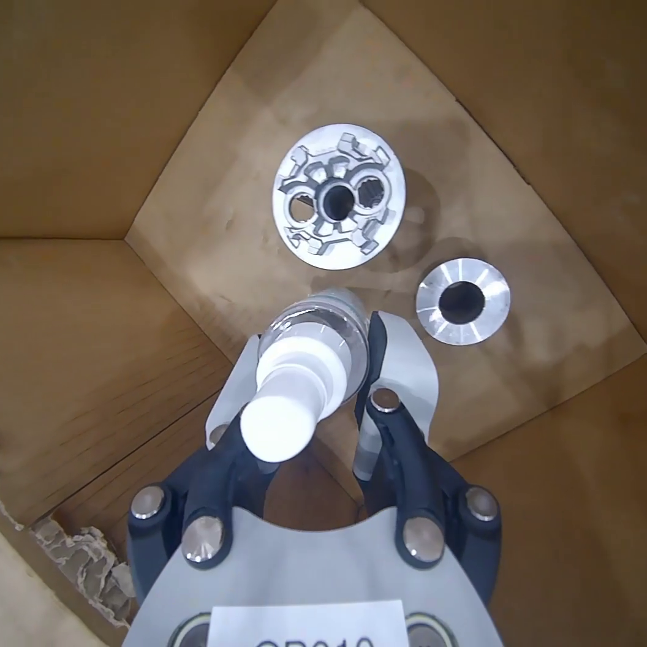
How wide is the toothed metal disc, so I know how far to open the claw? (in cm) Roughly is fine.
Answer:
6 centimeters
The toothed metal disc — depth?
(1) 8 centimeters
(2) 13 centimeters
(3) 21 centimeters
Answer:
(2)
